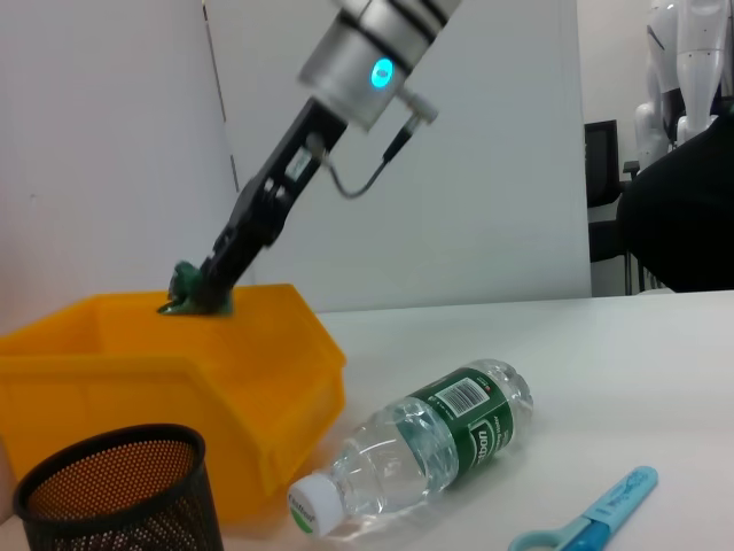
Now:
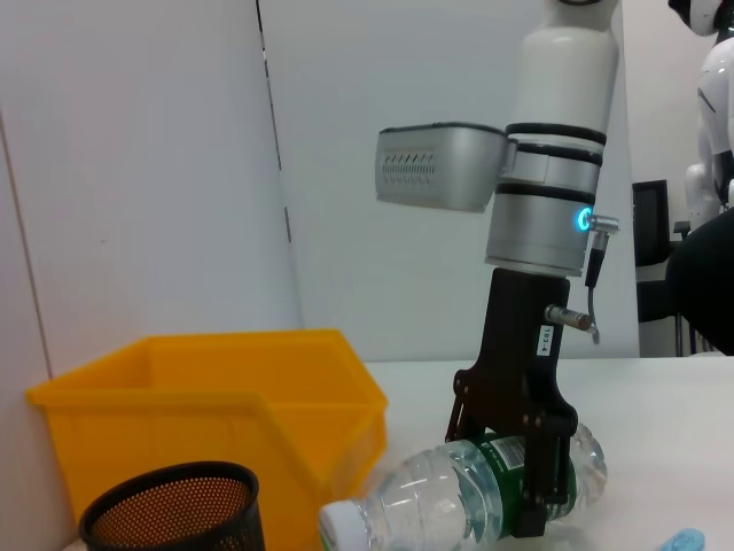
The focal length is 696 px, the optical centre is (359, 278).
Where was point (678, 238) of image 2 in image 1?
[627, 178]
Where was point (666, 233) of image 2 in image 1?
[616, 173]
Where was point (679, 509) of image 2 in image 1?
[631, 445]
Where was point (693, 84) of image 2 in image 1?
[642, 22]
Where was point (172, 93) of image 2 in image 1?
[100, 35]
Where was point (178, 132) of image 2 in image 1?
[109, 77]
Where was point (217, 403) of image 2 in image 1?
[160, 363]
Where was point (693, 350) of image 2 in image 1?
[641, 288]
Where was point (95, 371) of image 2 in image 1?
[32, 334]
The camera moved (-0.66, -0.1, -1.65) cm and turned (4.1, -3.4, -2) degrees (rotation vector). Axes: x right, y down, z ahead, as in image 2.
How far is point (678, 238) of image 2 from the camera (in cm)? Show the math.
Match in image 1: (627, 178)
Lens distortion: small
Without the rotation = (627, 178) rotated by (-4.1, 3.4, 2) degrees = (676, 237)
Shift in x = 676 − 678 = -2 px, too small to triangulate
Depth by eye ≈ 256.8 cm
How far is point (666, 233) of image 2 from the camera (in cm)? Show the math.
Match in image 1: (616, 173)
Lens distortion: small
Without the rotation = (616, 173) rotated by (-4.1, 3.4, 2) degrees = (665, 231)
Shift in y = 231 − 233 = -2 px, too small to triangulate
Depth by eye ≈ 256.6 cm
